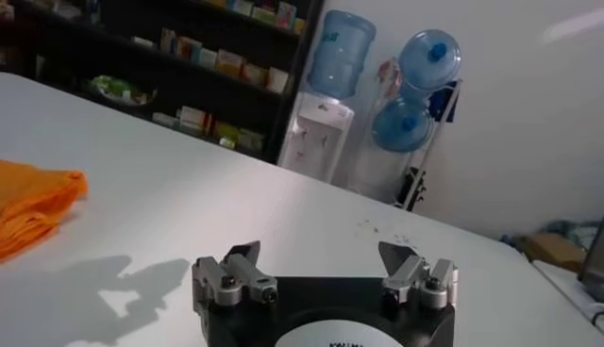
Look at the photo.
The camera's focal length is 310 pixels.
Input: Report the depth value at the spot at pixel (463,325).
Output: It's roughly 0.365m from the lens.
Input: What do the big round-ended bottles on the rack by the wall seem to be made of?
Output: Clear blue plastic
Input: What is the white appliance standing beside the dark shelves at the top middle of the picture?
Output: It is a water dispenser with a large bottle on top.
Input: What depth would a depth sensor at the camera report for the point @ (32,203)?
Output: Its depth is about 0.286m.
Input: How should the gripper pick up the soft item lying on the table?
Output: Pinch a raised fold of it between the fingers and lift it slowly.
